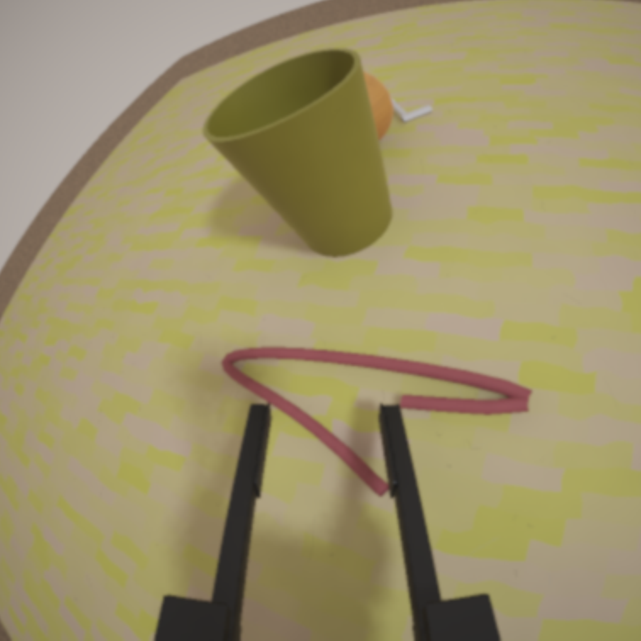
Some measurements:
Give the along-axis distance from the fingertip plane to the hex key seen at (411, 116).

Approx. 0.211 metres.

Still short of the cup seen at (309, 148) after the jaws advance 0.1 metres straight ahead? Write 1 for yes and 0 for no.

0

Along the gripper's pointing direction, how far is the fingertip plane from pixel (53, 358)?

Approx. 0.150 metres.

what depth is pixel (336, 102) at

Approx. 0.149 metres.

